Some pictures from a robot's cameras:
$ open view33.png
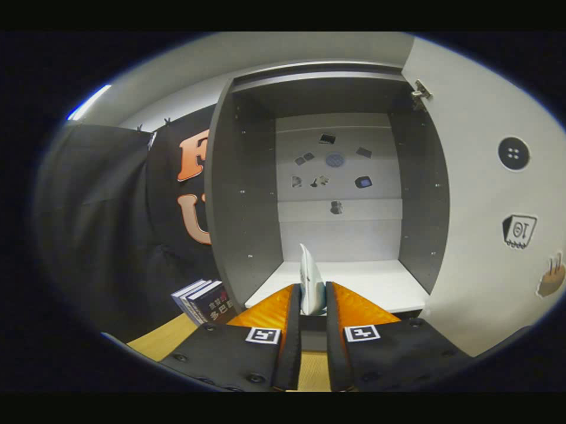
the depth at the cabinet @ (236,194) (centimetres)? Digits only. 38.7
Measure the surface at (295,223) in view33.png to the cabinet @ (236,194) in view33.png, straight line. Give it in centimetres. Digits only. 25.0
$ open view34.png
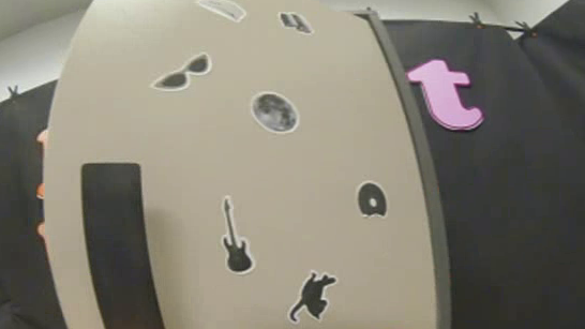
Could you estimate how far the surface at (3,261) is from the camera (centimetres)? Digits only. 91.2
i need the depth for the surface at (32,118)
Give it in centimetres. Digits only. 111.0
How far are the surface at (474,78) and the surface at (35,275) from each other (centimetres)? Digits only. 160.3
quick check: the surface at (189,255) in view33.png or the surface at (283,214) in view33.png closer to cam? surface at (283,214) in view33.png
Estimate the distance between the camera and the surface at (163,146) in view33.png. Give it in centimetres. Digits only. 104.9
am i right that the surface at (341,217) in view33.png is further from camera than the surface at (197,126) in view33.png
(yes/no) No
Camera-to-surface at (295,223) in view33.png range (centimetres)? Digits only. 58.3
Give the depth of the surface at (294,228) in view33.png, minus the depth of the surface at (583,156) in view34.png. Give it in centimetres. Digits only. -24.4
